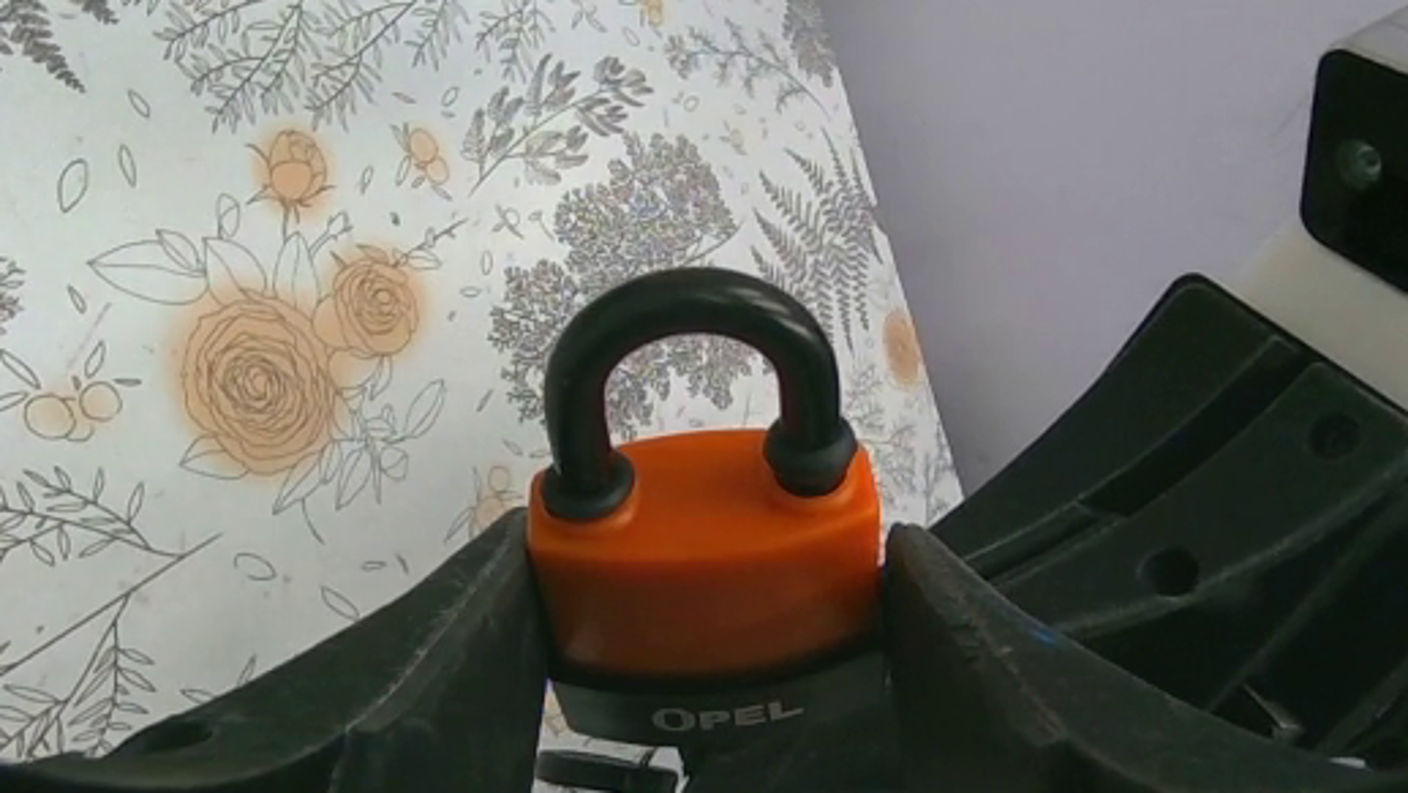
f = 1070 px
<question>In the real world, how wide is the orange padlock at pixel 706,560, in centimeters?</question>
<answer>4.1 cm.</answer>
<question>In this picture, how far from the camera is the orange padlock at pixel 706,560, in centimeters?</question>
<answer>12.1 cm.</answer>
